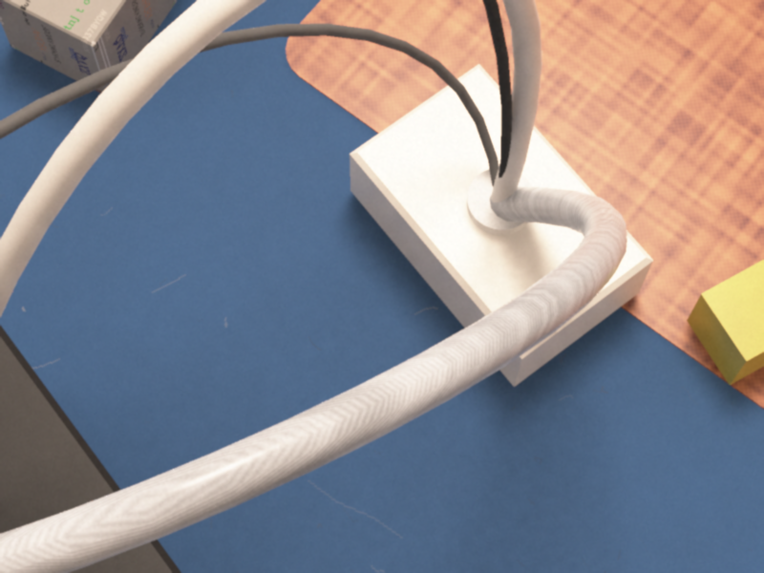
Pixel (543, 428) — depth? Give it in m. Answer: The camera is 0.563 meters from pixel (543, 428).
What distance is there between pixel (526, 102) and pixel (258, 321)? Give it in m. Answer: approx 0.153 meters
Camera distance of pixel (526, 102)? Give it in m. Answer: The depth is 0.465 meters.
Distance of pixel (543, 428) relative to pixel (469, 121)? Give it in m. Answer: ~0.108 meters
Q: distance between pixel (191, 43) and pixel (298, 341)? Give it in m. Answer: 0.258 meters
